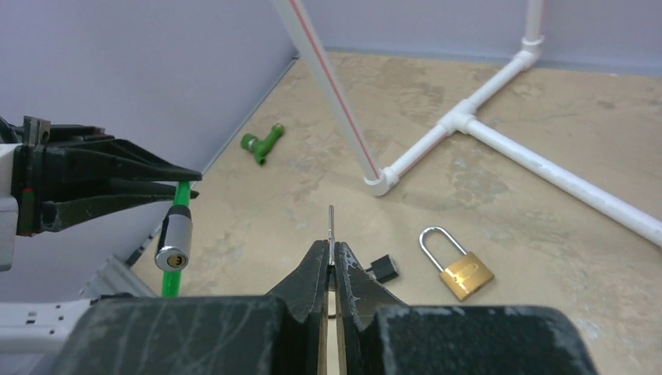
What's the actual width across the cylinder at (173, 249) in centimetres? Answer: 2 cm.
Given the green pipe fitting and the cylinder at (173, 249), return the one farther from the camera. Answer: The green pipe fitting.
